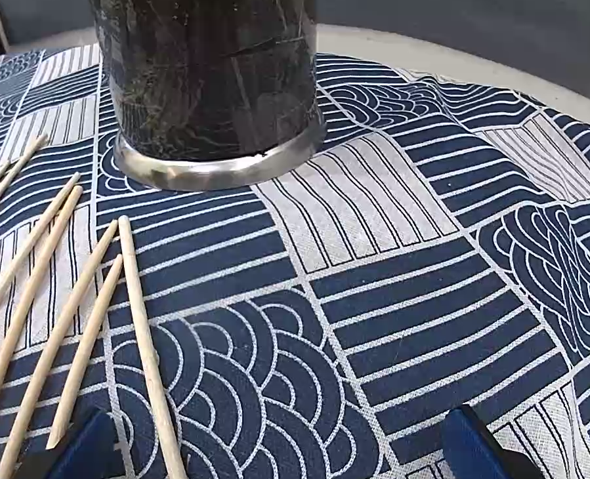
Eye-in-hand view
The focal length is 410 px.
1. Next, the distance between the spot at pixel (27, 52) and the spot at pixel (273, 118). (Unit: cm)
About 42.0 centimeters, straight-line.
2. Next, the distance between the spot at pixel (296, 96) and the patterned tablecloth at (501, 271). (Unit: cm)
About 11.8 centimeters, straight-line.
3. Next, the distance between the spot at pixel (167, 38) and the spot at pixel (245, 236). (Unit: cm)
About 8.8 centimeters, straight-line.
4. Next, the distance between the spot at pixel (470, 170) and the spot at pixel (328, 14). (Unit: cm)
About 25.1 centimeters, straight-line.
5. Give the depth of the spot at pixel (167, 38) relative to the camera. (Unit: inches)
5.6 inches or so.
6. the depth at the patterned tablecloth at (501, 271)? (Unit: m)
The depth is 0.152 meters.
